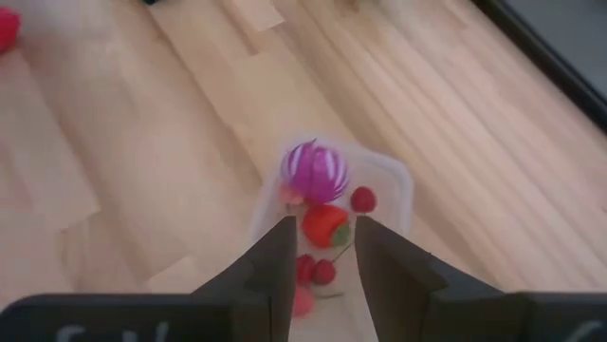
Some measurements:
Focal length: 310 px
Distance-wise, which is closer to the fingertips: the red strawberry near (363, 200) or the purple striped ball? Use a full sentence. Looking at the red strawberry near (363, 200) and the purple striped ball, the one closer to the robot's fingers is the purple striped ball.
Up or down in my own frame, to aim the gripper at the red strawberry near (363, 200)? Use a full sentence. In gripper coordinates, the vertical direction toward the red strawberry near (363, 200) is down.
